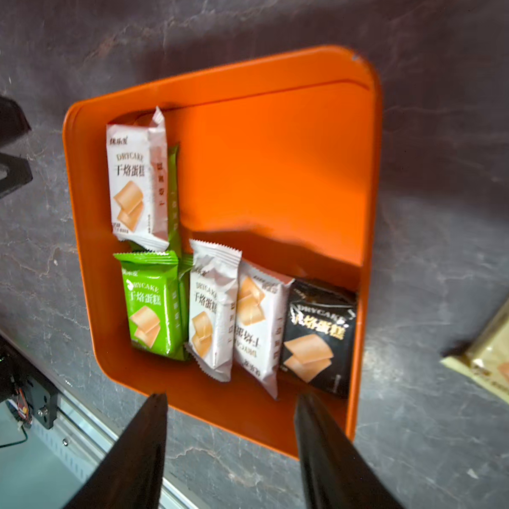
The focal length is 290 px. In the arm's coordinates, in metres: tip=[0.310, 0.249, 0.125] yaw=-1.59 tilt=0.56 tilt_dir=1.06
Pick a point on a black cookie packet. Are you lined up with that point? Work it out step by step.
Black cookie packet: at (322, 306)
Spot straight below the gripper: (303, 310)
Gap right in the image ≈ 0.010 m
Gap up in the image ≈ 0.004 m
Image right, in the arm's axes = (cos(yaw), sin(yaw)) = (cos(-1.59), sin(-1.59)) = (-0.019, -1.000)
Image up, in the arm's axes = (-sin(yaw), cos(yaw)) = (1.000, -0.019)
Move = gap right × image right + gap up × image up = 0.010 × (-0.019, -1.000) + 0.004 × (1.000, -0.019) = (0.004, -0.010) m
Target = tip + move = (0.310, 0.249) + (0.004, -0.010) = (0.314, 0.239) m
Length of the move = √(0.004² + (-0.010)²) = 0.011 m
Lined up (within 0.02 m)? 0.011 < 0.02, so yes
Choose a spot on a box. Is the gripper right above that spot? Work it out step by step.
Box: at (273, 122)
Spot straight below the gripper: (303, 310)
Gap right in the image ≈ -0.029 m
Gap up in the image ≈ 0.105 m
Image right, in the arm's axes = (cos(yaw), sin(yaw)) = (cos(-1.59), sin(-1.59)) = (-0.019, -1.000)
Image up, in the arm's axes = (-sin(yaw), cos(yaw)) = (1.000, -0.019)
Move = gap right × image right + gap up × image up = -0.029 × (-0.019, -1.000) + 0.105 × (1.000, -0.019) = (0.106, 0.027) m
Target = tip + move = (0.310, 0.249) + (0.106, 0.027) = (0.416, 0.276) m
Length of the move = √(0.106² + 0.027²) = 0.109 m
Lined up (within 0.02 m)? 0.109 ≥ 0.02, so no
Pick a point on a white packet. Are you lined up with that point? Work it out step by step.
White packet: at (135, 145)
Spot straight below the gripper: (303, 310)
Gap right in the image ≈ -0.117 m
Gap up in the image ≈ 0.094 m
Image right, in the arm's axes = (cos(yaw), sin(yaw)) = (cos(-1.59), sin(-1.59)) = (-0.019, -1.000)
Image up, in the arm's axes = (-sin(yaw), cos(yaw)) = (1.000, -0.019)
Move = gap right × image right + gap up × image up = -0.117 × (-0.019, -1.000) + 0.094 × (1.000, -0.019) = (0.096, 0.115) m
Target = tip + move = (0.310, 0.249) + (0.096, 0.115) = (0.406, 0.364) m
Length of the move = √(0.096² + 0.115²) = 0.150 m
Lined up (within 0.02 m)? 0.150 ≥ 0.02, so no
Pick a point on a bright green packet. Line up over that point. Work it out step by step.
Bright green packet: at (149, 269)
Spot straight below the gripper: (303, 310)
Gap right in the image ≈ -0.114 m
Gap up in the image ≈ 0.011 m
Image right, in the arm's axes = (cos(yaw), sin(yaw)) = (cos(-1.59), sin(-1.59)) = (-0.019, -1.000)
Image up, in the arm's axes = (-sin(yaw), cos(yaw)) = (1.000, -0.019)
Move = gap right × image right + gap up × image up = -0.114 × (-0.019, -1.000) + 0.011 × (1.000, -0.019) = (0.013, 0.114) m
Target = tip + move = (0.310, 0.249) + (0.013, 0.114) = (0.323, 0.363) m
Length of the move = √(0.013² + 0.114²) = 0.115 m
Already lined up (within 0.02 m)? 0.115 ≥ 0.02, so no
